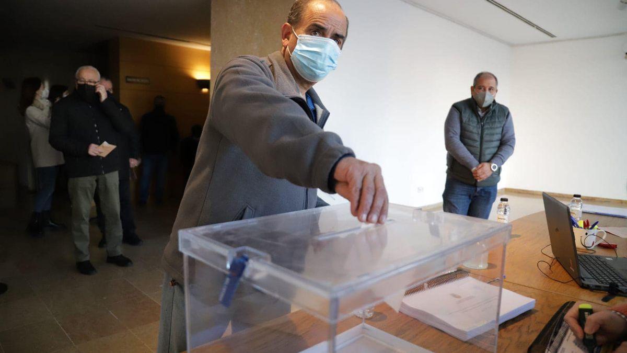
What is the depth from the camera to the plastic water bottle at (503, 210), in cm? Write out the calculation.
Opposite edges: (505, 197), (501, 222)
True span across the view: about 12.8 cm
Span in pixels = sqrt((505 - 501)^2 + (222 - 197)^2) = 25 px
Focal length: about 410 px
Distance from the camera = focal length * true span / span in pixels = 410 * 12.8 / 25 = 209.9 cm
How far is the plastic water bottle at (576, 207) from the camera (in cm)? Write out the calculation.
Opposite edges: (578, 194), (576, 220)
True span across the view: about 15.5 cm
Span in pixels = sqrt((578 - 576)^2 + (220 - 194)^2) = 26 px
Distance from the camera = focal length * true span / span in pixels = 410 * 15.5 / 26 = 244.4 cm
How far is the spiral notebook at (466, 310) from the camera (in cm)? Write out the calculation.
Opposite edges: (399, 311), (534, 300)
True span across the view: about 33.6 cm
Span in pixels = sqrt((534 - 399)^2 + (311 - 300)^2) = 135 px
Distance from the camera = focal length * true span / span in pixels = 410 * 33.6 / 135 = 102.0 cm
